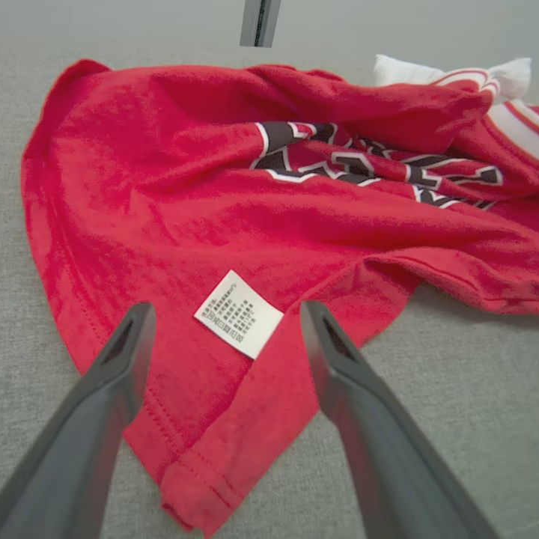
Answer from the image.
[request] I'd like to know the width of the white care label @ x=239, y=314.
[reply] That'd be about 0.031 m.
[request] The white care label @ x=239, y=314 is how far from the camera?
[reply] Around 0.158 m.
